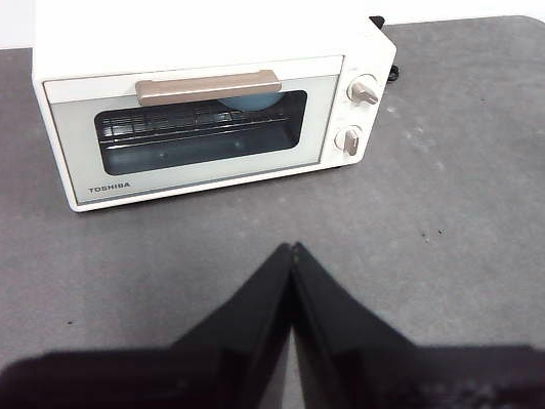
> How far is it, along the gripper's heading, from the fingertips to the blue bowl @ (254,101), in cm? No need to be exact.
about 39 cm
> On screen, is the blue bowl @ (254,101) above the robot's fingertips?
yes
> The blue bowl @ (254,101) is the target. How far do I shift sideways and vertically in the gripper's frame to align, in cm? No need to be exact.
4 cm to the left and 4 cm down
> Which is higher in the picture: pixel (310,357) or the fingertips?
the fingertips
